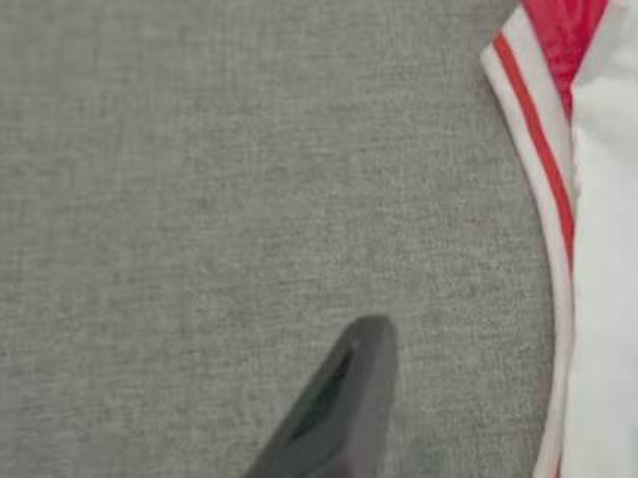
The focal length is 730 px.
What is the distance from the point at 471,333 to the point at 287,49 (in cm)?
8.9

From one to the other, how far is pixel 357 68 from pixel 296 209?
4.1cm

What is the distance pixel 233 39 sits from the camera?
203 millimetres

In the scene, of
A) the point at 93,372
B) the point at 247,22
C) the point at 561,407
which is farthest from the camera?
the point at 247,22

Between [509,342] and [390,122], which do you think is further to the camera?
[390,122]

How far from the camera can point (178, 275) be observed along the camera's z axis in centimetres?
18.0

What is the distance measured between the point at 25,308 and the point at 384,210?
7.9 centimetres

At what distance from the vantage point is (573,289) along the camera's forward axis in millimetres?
151

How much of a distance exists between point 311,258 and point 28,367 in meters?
0.06

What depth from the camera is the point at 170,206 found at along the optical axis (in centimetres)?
18.6

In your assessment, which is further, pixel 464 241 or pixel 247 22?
pixel 247 22

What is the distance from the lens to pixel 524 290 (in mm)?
161

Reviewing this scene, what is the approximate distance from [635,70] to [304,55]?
0.277 feet

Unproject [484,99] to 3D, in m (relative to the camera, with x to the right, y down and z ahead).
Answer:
(0.040, -0.035, 0.181)

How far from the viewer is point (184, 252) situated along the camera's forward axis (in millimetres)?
181

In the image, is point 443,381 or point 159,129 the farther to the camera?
point 159,129

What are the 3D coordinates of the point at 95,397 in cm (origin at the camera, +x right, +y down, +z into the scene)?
(-4.5, 3.3, 17.4)

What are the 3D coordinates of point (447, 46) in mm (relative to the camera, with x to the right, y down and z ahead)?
(32, -50, 190)

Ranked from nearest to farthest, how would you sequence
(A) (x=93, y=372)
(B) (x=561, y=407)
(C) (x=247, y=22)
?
(B) (x=561, y=407), (A) (x=93, y=372), (C) (x=247, y=22)

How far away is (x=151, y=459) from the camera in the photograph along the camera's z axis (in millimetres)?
167

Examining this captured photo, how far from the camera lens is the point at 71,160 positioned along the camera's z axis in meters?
0.20

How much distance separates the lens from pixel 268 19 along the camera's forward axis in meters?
0.20
